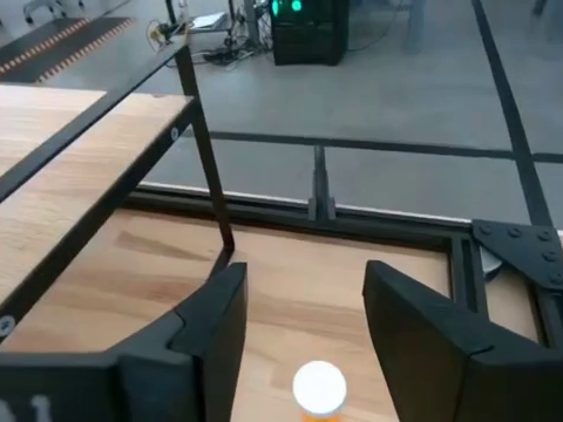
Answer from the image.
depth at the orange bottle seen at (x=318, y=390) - 18.8 cm
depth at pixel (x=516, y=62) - 237.8 cm
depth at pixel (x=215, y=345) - 6.8 cm
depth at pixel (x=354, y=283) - 30.0 cm
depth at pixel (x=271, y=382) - 24.8 cm
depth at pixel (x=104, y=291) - 31.5 cm
